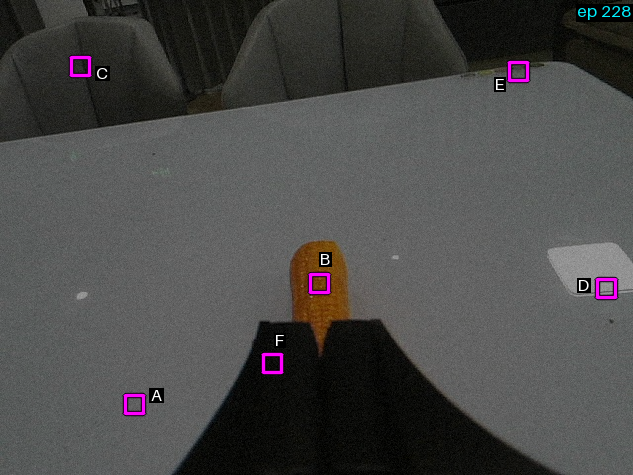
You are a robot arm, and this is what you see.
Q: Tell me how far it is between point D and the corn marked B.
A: 20.7 cm
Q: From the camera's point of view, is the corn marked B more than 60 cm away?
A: No
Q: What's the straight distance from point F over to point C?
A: 127.4 cm
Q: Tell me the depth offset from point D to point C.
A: 82.3 cm
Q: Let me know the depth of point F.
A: 9.9 cm
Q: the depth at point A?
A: 32.8 cm
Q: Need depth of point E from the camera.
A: 81.7 cm
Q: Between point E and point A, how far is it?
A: 77.0 cm
